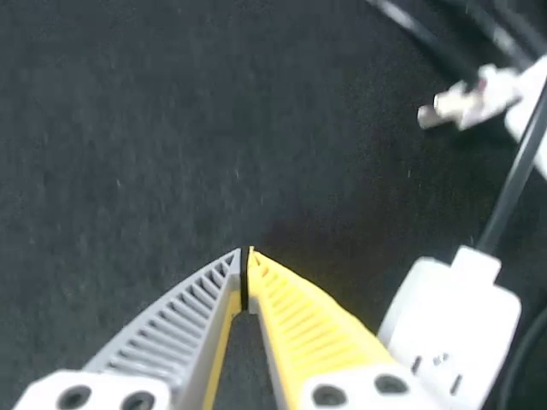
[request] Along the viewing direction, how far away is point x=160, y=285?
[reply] Roughly 13.9 centimeters.
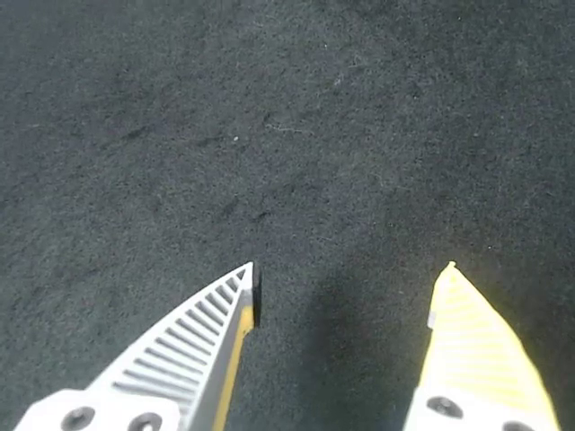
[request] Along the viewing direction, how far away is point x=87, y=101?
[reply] Roughly 18.7 centimeters.
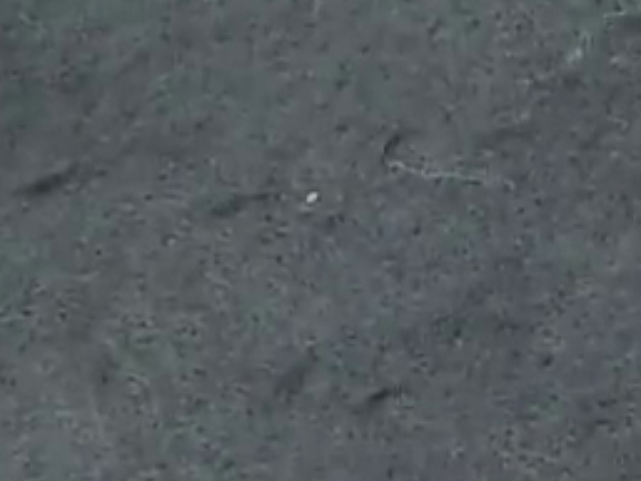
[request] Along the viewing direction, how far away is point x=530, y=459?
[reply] Roughly 17.4 centimeters.
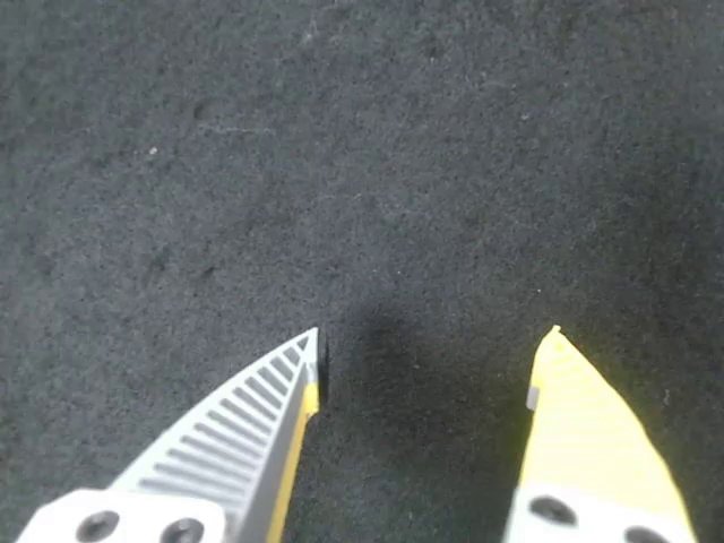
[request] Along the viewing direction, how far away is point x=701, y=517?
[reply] Roughly 14.3 centimeters.
